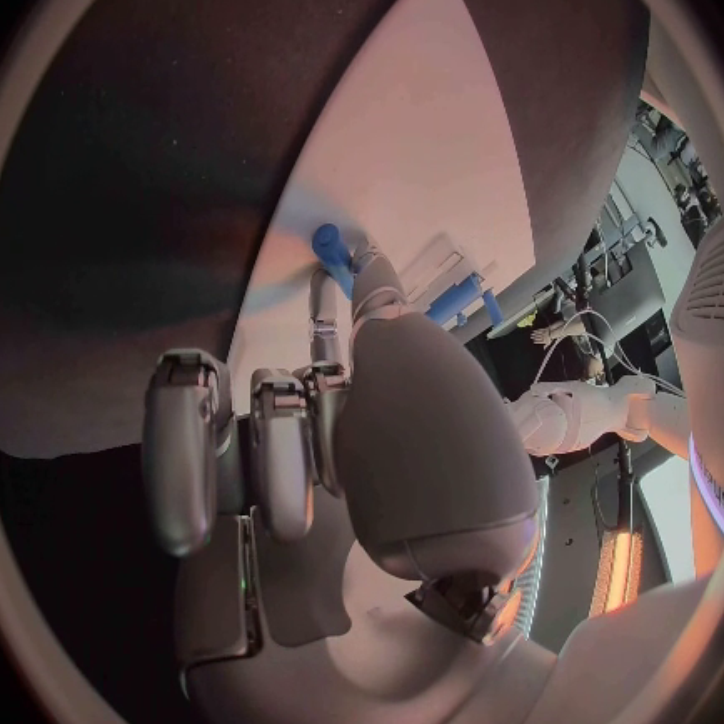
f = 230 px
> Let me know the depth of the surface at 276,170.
About 7 centimeters from the camera.
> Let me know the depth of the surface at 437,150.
About 8 centimeters from the camera.
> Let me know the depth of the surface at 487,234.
About 16 centimeters from the camera.
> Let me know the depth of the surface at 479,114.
About 7 centimeters from the camera.
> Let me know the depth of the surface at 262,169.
About 7 centimeters from the camera.
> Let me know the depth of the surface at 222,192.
About 6 centimeters from the camera.
